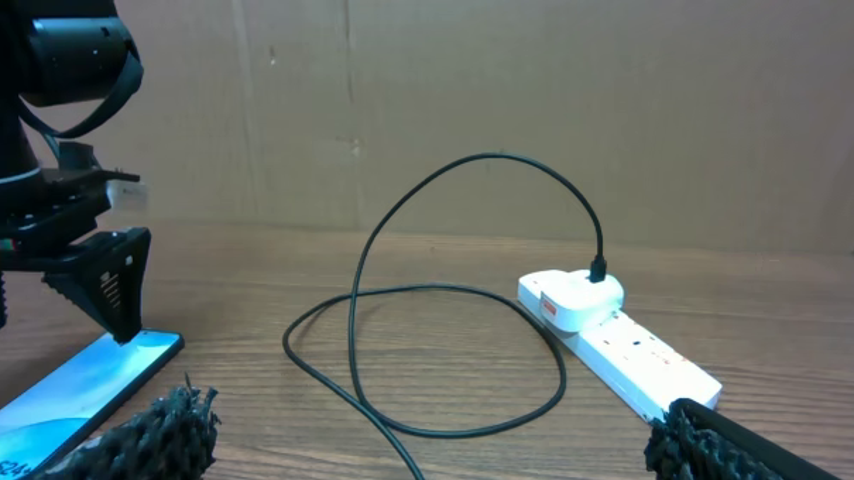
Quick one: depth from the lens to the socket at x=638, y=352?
0.362m or so.
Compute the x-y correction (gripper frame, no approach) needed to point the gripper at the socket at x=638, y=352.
Move the gripper 0.153m right and 0.151m down.
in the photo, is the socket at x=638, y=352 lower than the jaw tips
No.
